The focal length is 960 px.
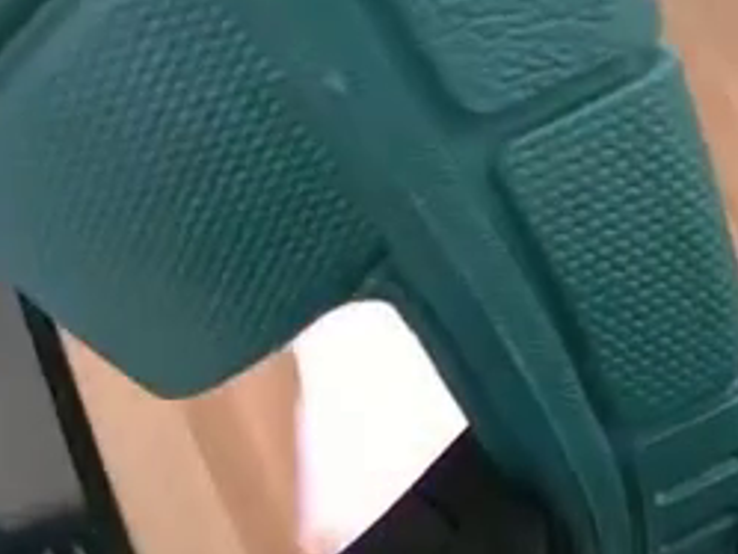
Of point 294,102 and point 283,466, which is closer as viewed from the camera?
point 294,102

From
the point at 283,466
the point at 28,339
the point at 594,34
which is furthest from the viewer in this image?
the point at 28,339

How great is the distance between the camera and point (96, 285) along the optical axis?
82 mm

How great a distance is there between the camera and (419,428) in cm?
49.6

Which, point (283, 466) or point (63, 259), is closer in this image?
point (63, 259)

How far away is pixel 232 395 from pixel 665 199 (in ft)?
1.664

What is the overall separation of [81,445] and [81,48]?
1.859 feet

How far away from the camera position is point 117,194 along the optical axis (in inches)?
3.03

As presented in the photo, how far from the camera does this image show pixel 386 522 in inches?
2.79

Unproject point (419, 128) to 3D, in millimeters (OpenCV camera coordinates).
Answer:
(4, -10, 66)

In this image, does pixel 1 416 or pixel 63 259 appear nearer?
pixel 63 259

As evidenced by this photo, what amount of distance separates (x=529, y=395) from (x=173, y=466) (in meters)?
0.523

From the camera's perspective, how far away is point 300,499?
0.527 m

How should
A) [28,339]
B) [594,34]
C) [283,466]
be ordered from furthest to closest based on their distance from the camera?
[28,339] > [283,466] > [594,34]

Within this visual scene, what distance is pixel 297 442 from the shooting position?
0.532 meters

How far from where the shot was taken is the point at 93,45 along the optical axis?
0.071 metres

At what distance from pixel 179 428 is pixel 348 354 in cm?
11.7

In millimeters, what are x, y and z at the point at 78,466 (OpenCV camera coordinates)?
(-164, 109, 606)

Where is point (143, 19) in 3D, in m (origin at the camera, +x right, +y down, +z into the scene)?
(-0.015, -0.018, 0.069)

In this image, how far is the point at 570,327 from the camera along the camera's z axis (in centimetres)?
7.1

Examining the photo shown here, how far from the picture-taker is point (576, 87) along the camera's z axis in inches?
2.52

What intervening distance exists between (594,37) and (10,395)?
62.8cm
